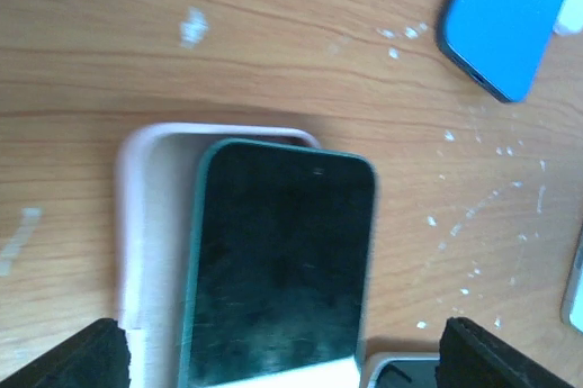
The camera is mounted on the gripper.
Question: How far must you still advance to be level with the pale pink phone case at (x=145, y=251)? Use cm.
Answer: Around 4.3 centimeters to go.

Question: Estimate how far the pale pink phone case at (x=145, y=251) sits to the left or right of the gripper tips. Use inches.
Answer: For the pale pink phone case at (x=145, y=251): 1.7 inches left.

